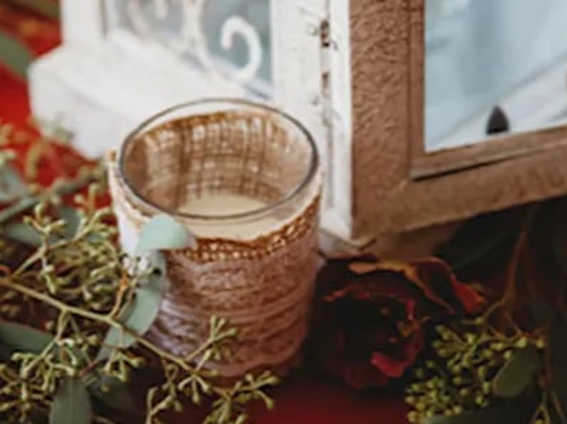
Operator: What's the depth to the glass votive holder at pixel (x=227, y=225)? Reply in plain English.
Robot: Estimated at 0.70 metres.
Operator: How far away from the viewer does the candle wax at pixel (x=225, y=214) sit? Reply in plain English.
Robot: Depth: 0.73 metres.
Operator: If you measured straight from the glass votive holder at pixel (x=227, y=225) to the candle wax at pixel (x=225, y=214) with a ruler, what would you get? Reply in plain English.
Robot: My estimate is 0.03 metres.
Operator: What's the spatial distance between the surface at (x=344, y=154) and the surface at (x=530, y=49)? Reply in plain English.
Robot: 0.08 metres or so.
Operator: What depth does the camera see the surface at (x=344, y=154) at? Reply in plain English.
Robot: That's 0.71 metres.
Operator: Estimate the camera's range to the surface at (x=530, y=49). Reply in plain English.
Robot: Estimated at 0.76 metres.
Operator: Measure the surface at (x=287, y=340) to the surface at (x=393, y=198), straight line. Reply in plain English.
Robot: Somewhere around 0.05 metres.
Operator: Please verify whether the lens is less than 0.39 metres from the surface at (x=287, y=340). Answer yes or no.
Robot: No.
